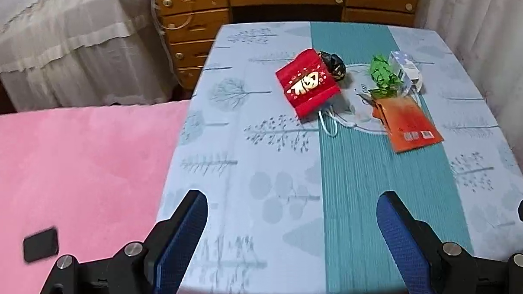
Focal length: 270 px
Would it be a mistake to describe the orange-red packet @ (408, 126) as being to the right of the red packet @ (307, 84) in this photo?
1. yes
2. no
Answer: 2
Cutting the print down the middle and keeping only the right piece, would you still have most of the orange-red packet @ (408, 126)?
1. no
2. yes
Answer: 2
